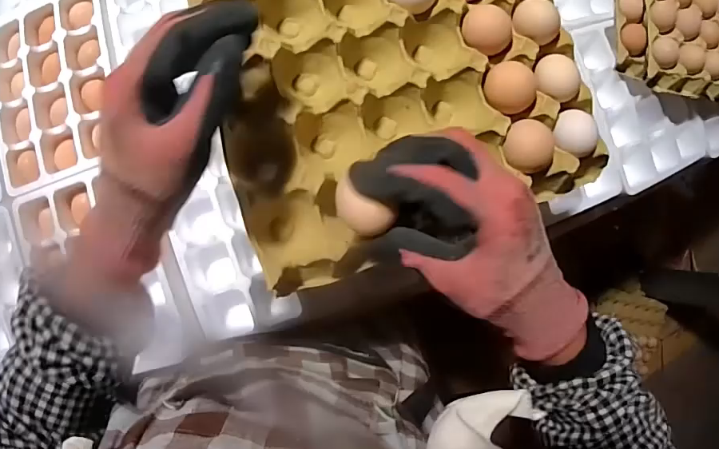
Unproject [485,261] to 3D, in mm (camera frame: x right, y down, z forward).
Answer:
(68, 21, 263)

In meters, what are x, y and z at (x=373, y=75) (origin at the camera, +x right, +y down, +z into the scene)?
(0.011, -0.118, 0.379)

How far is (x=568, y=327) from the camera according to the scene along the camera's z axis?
0.276 meters

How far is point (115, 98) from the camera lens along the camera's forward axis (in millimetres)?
227

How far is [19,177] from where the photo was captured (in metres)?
0.503

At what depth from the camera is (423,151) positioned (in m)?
0.286

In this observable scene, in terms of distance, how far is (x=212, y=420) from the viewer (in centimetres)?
26.6

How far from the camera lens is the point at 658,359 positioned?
1436 millimetres

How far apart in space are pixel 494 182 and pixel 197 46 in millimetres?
178

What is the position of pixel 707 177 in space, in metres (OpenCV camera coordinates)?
(1.218, -0.126, 1.399)

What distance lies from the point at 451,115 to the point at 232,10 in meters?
0.205

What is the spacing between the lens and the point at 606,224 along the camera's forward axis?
140.0cm

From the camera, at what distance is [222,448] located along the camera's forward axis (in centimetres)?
23.3

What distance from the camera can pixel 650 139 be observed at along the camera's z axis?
600mm
